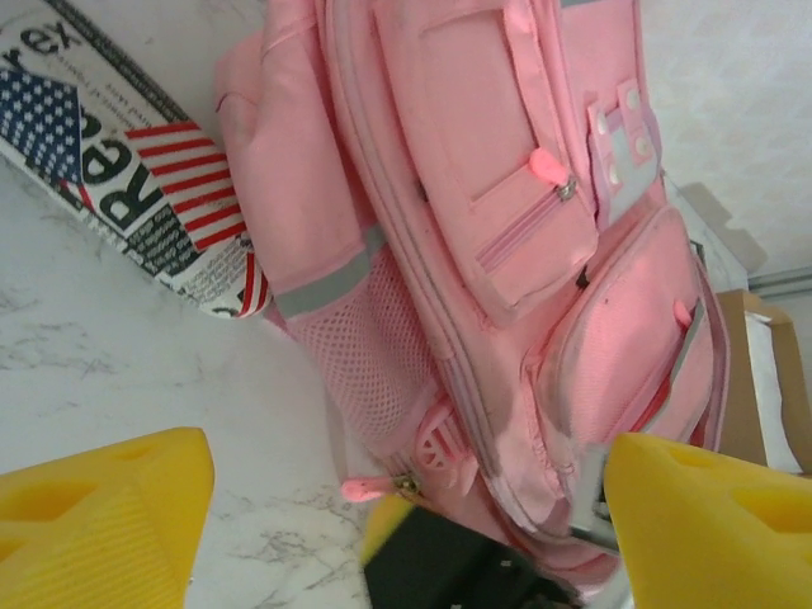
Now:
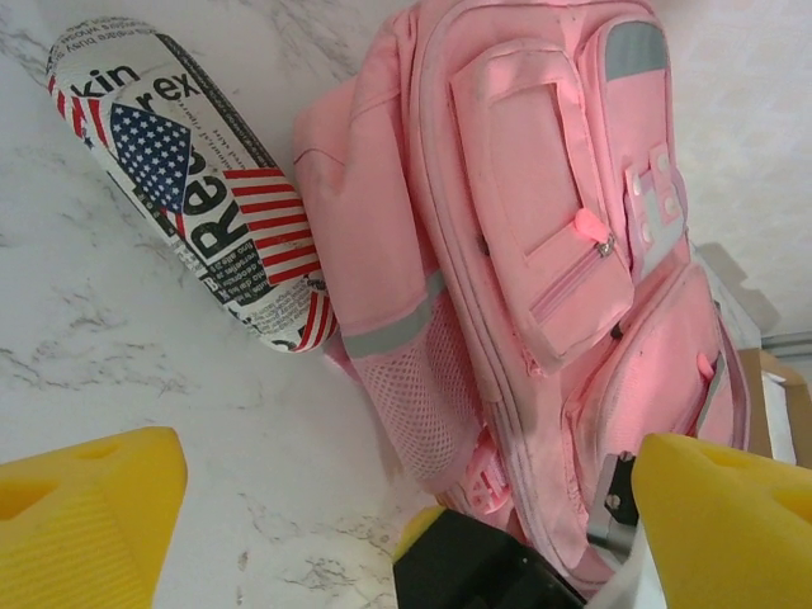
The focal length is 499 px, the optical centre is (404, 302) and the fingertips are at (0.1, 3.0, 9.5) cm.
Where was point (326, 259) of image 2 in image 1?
[248, 213]
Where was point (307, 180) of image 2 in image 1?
[226, 130]
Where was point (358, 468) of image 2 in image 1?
[312, 436]
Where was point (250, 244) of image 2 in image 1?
[168, 209]
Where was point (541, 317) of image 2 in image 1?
[490, 267]
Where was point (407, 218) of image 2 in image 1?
[333, 163]
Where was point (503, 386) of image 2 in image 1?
[453, 341]
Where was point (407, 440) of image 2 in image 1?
[349, 402]
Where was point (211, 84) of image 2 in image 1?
[96, 31]
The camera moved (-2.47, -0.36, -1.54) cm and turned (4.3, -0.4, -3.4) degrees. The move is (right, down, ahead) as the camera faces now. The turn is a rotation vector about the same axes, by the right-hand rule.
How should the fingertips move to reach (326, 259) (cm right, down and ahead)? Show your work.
In image 1: (248, 213)
Lens distortion: small
Corrected for the turn = (248, 213) rotated by (-4.3, 0.4, 3.4) degrees = (258, 242)
Shift in x = 258 − 326 = -68 px
Pixels from centre = 258 − 404 = -146 px
Depth = (focal length × move right − pixels from centre × move ahead) / shift = (499 × (-2.47) − (-146) × (-1.54)) / (-68) = (-1232.53 − 224.84) / (-68) = -1457.37 / (-68) = 21.4 cm
Right of the camera = (x − centre x) × depth / focal length = (326 − 404) × 21.4 / 499 = -3.3 cm
Down from the camera = (y − centre y) × depth / focal length = (259 − 302) × 21.4 / 499 = -1.8 cm
From the fingertips = (right, down, depth) − fingertips = (-3.3, -1.8, 21.4) − (0.1, 3.0, 9.5) = (-3.4, -4.8, 11.9) cm
Between the fingers? no
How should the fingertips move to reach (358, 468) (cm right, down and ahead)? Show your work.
In image 1: (312, 436)
Lens distortion: small
Corrected for the turn = (312, 436) rotated by (-4.3, 0.4, 3.4) degrees = (304, 471)
Shift in x = 304 − 358 = -54 px
Pixels from centre = 304 − 404 = -100 px
Depth = (focal length × move right − pixels from centre × move ahead) / shift = (499 × (-2.47) − (-100) × (-1.54)) / (-54) = (-1232.53 − 154) / (-54) = -1386.53 / (-54) = 25.7 cm
Right of the camera = (x − centre x) × depth / focal length = (358 − 404) × 25.7 / 499 = -2.4 cm
Down from the camera = (y − centre y) × depth / focal length = (468 − 302) × 25.7 / 499 = 8.5 cm
From the fingertips = (right, down, depth) − fingertips = (-2.4, 8.5, 25.7) − (0.1, 3.0, 9.5) = (-2.5, 5.5, 16.2) cm
Between the fingers? no
